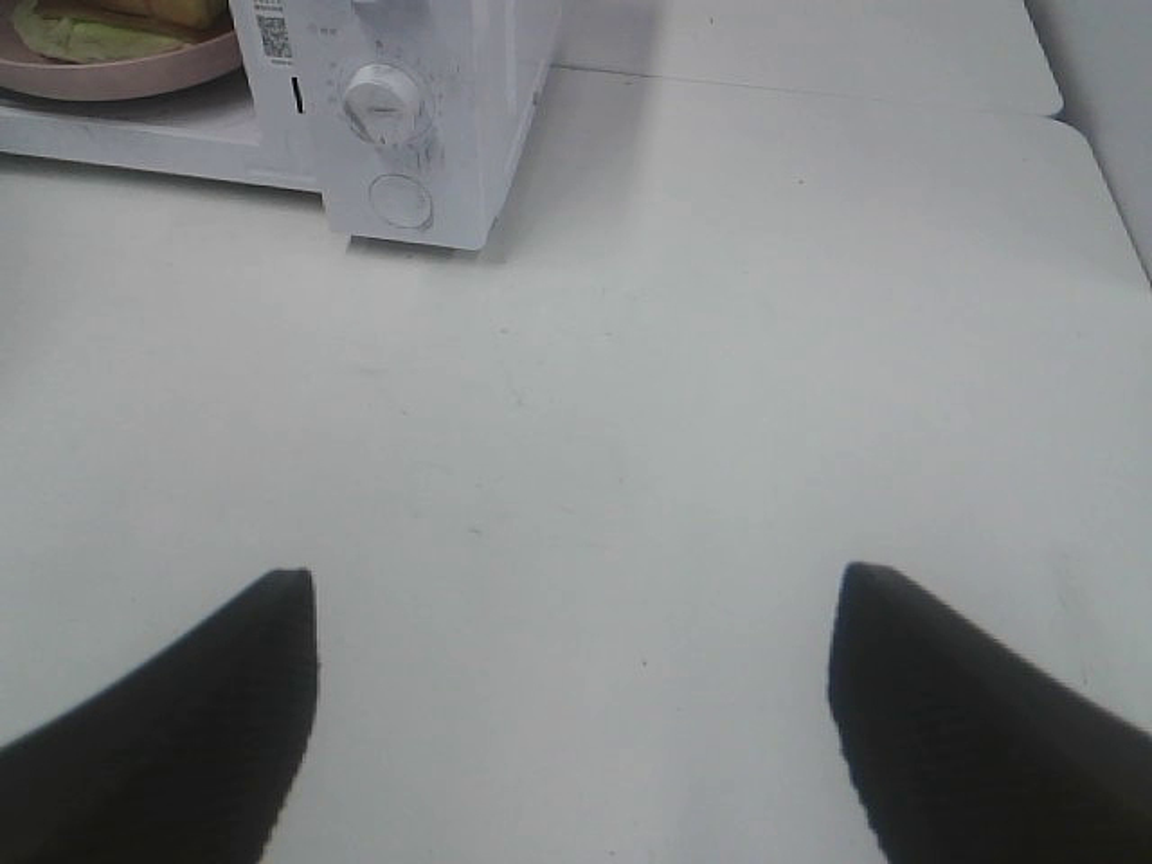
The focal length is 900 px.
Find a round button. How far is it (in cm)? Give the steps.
Location: (402, 202)
Edge pixels: (371, 201), (431, 201)
Size in pixels = 431 − 371 = 60 px
Real size ≈ 3.4 cm
Distance from the camera = focal length × real size ÷ size in pixels = 900 × 3.4 ÷ 60 = 51.0 cm
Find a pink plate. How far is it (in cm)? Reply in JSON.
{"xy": [29, 72], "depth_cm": 51.3}
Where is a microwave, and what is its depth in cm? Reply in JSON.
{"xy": [386, 107], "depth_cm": 43.9}
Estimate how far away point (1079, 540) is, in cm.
42.6
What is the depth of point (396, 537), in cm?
41.1
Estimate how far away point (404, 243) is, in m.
0.547
